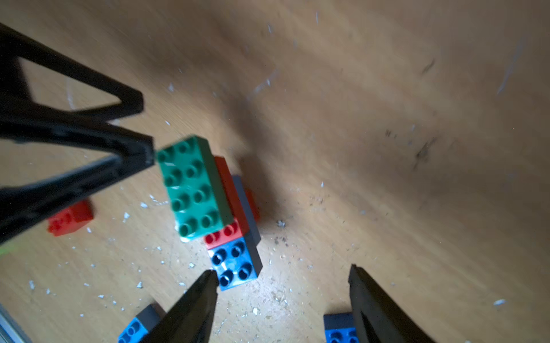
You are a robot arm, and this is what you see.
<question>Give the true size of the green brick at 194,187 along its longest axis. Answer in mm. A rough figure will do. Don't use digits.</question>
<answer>sixty-one millimetres</answer>
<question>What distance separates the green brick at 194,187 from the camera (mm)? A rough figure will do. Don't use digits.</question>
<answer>one hundred twenty-nine millimetres</answer>
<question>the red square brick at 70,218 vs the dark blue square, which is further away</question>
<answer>the red square brick</answer>
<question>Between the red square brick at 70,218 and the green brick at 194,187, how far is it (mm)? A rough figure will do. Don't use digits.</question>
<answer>two hundred three millimetres</answer>
